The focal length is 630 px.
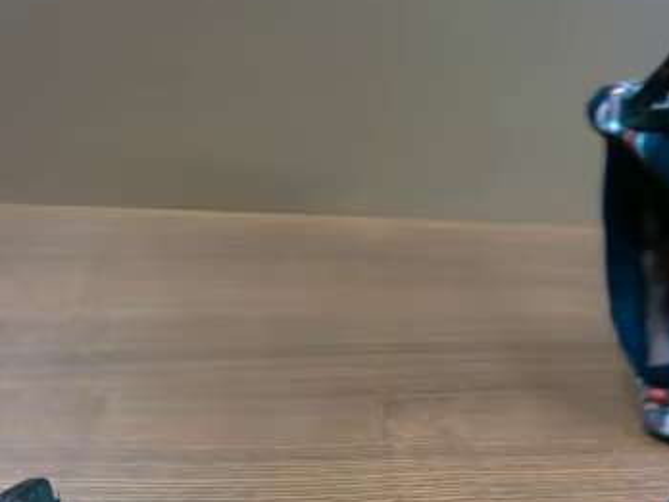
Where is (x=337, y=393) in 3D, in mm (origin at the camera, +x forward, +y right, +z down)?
(382, 2, 88)

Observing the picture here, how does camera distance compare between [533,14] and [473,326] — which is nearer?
[473,326]

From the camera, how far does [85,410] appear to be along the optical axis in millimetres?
354

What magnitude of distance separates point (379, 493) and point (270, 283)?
22.3 cm

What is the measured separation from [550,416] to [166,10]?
0.424 metres

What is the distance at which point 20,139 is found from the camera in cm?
56.4

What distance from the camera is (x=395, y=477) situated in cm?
32.2

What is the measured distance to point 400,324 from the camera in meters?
0.457

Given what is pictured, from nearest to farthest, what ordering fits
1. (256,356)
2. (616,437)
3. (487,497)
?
(487,497), (616,437), (256,356)

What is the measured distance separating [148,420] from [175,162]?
0.294 meters

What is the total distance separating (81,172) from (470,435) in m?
0.421

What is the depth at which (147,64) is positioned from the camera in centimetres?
54.0

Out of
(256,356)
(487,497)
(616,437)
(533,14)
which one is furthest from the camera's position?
(533,14)

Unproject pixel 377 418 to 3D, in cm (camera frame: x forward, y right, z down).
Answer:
(36.4, 2.6, 9.9)

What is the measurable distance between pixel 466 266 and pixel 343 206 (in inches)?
5.50

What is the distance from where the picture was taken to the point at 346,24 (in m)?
0.533

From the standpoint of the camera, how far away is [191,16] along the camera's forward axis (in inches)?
20.59

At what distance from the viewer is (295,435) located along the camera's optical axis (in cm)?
34.6

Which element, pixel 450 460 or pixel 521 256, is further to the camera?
pixel 521 256

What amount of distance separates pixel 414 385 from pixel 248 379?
105 millimetres

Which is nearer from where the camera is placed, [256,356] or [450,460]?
[450,460]

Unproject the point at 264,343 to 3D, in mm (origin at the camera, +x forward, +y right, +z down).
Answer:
(425, -47, 63)

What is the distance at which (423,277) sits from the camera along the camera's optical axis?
1.718 feet
